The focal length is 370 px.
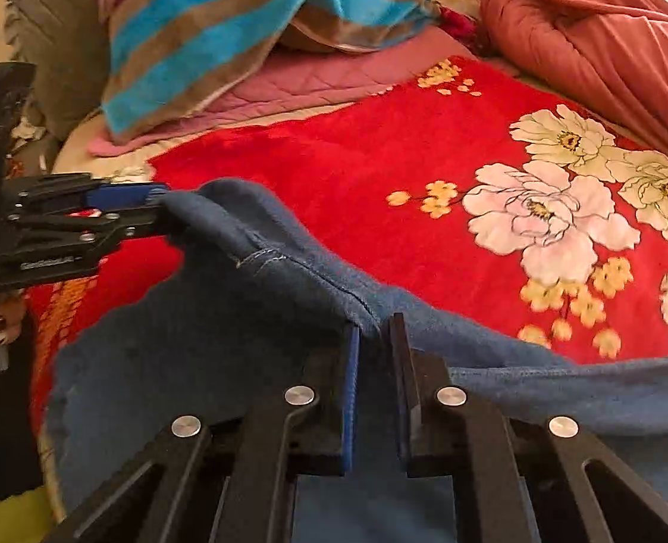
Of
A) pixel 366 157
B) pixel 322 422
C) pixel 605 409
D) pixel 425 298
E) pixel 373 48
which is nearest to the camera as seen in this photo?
pixel 322 422

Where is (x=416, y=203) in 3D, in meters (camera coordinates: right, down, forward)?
(0.070, -0.057, 0.303)

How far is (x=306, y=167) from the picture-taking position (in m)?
0.353

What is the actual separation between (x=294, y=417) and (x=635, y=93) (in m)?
0.566

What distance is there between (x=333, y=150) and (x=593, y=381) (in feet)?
1.057

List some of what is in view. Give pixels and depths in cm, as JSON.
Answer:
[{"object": "red floral blanket", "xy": [366, 177], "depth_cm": 33.6}]

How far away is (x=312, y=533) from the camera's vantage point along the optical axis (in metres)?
0.123

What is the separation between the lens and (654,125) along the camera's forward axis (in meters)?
0.321

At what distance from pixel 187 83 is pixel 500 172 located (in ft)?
1.322

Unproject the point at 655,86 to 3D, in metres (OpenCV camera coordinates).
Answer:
(0.415, -0.232, 0.290)

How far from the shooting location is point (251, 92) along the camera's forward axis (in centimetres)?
48.6

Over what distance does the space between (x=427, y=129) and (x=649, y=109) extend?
0.328 m

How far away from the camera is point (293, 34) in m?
0.443

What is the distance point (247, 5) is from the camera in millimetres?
378

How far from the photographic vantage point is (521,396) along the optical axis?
0.145 metres

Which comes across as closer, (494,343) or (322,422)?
(322,422)

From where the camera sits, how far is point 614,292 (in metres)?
0.214

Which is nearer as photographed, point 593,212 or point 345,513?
point 345,513
